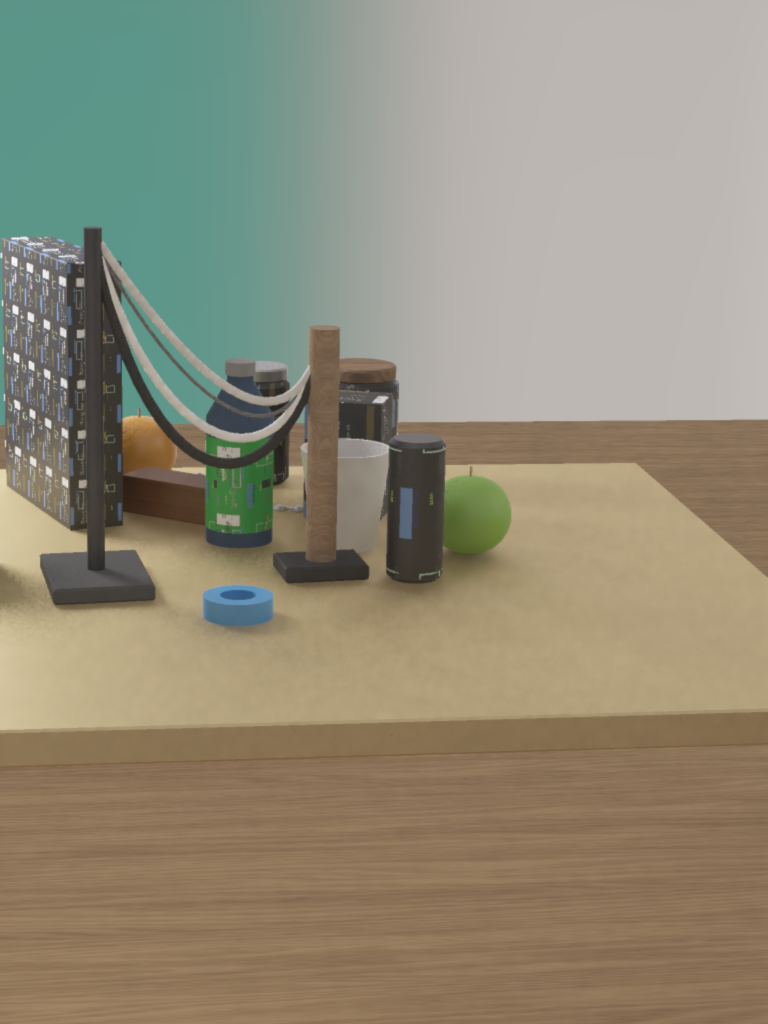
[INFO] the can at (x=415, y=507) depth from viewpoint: 1.97 m
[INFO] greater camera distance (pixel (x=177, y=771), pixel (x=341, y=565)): pixel (x=177, y=771)
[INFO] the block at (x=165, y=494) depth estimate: 2.20 m
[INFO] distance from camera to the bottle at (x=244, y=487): 2.09 m
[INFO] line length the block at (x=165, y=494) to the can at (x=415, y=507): 0.34 m
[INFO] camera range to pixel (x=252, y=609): 1.85 m
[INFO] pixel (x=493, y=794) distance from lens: 3.73 m
